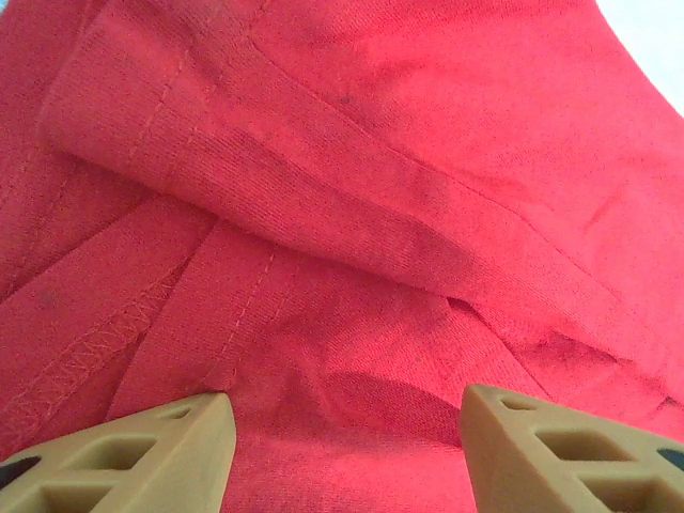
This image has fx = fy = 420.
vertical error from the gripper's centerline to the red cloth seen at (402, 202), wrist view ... Up by 0.041 meters.
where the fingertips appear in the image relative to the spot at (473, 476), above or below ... Above.
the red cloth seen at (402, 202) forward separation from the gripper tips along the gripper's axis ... 0.021 meters.
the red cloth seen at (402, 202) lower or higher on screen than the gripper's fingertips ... Higher.
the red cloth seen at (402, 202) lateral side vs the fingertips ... Right.
